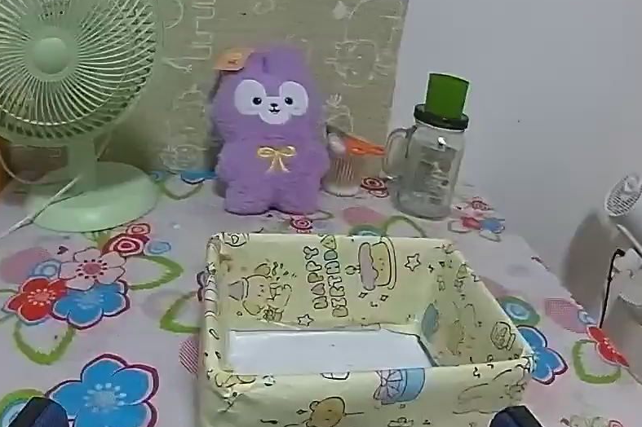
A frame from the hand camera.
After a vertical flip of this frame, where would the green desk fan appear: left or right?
Left.
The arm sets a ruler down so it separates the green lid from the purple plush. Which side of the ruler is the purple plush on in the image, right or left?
Left.
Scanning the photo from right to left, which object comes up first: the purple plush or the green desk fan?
The purple plush.
